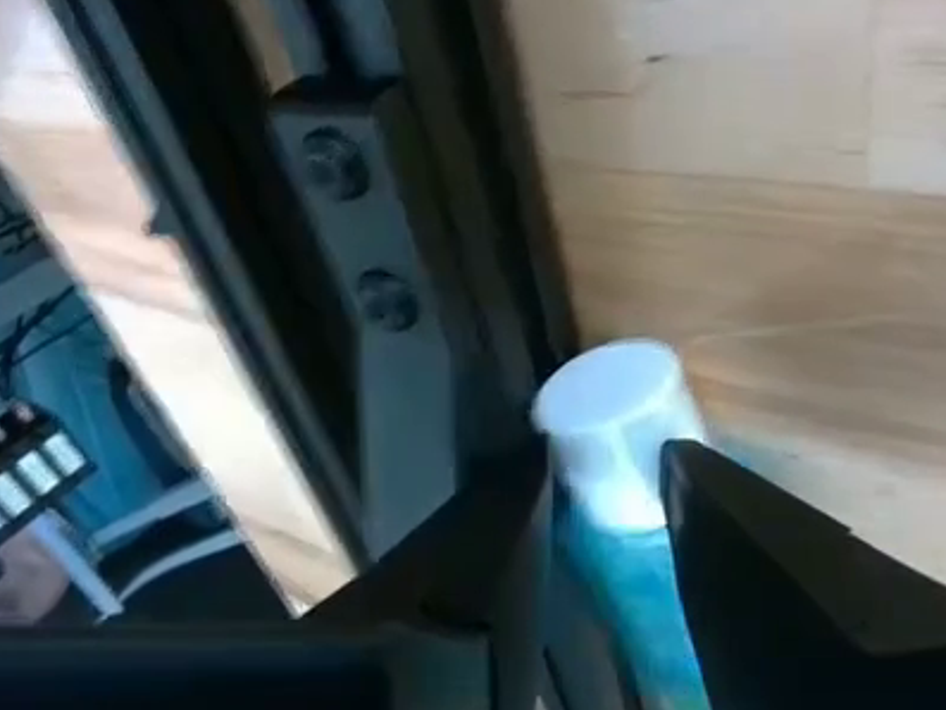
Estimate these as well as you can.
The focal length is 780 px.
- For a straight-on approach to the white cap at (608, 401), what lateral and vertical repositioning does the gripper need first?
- Left 0.0 cm and up 1.0 cm.
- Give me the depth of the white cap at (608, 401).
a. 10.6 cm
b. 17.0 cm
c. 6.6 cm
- a.
